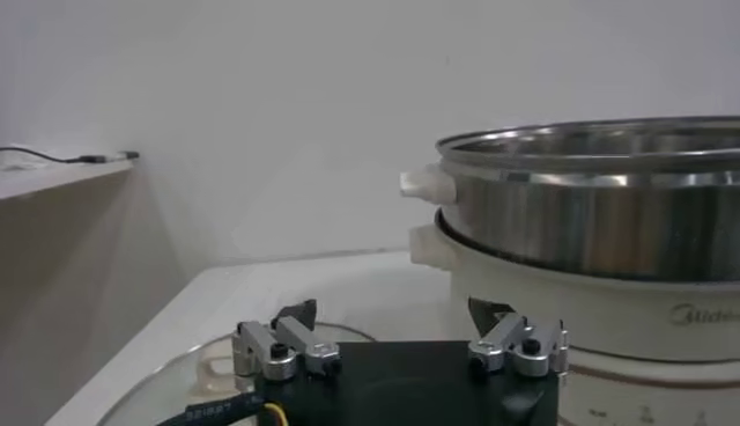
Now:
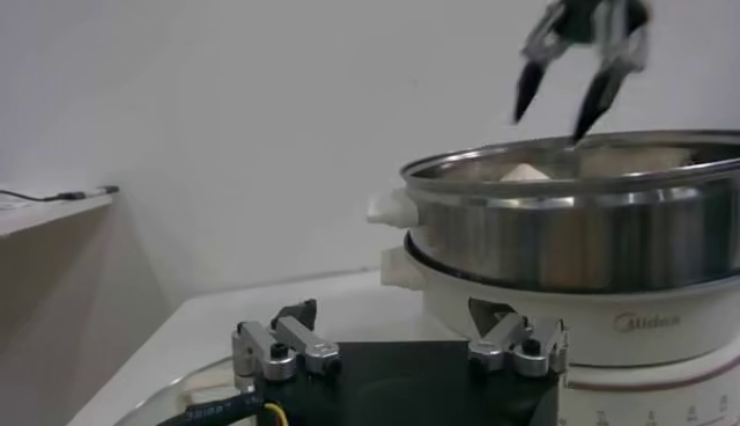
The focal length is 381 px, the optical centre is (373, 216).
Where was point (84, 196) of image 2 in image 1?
[105, 160]
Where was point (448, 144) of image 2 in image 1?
[476, 125]
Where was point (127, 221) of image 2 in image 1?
[147, 188]
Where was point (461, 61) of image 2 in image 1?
[496, 39]
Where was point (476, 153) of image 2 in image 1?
[512, 133]
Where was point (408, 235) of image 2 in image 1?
[440, 213]
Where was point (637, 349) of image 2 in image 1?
[692, 343]
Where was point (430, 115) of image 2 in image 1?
[460, 94]
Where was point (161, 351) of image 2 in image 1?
[177, 319]
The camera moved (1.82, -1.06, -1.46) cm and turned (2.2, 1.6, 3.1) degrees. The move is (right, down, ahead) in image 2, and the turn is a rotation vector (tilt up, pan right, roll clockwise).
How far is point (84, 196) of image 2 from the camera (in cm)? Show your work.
In image 1: (105, 160)
Lens distortion: small
Without the rotation = (105, 160) rotated by (-2.2, -1.6, -3.1) degrees = (88, 189)
Disparity in y = 189 - 196 = -7 px, too small to triangulate
Depth ≈ 58.7 cm
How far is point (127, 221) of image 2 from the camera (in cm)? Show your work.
In image 1: (147, 188)
Lens distortion: small
Without the rotation = (147, 188) rotated by (-2.2, -1.6, -3.1) degrees = (132, 215)
Disparity in y = 215 - 221 = -6 px, too small to triangulate
Depth ≈ 65.9 cm
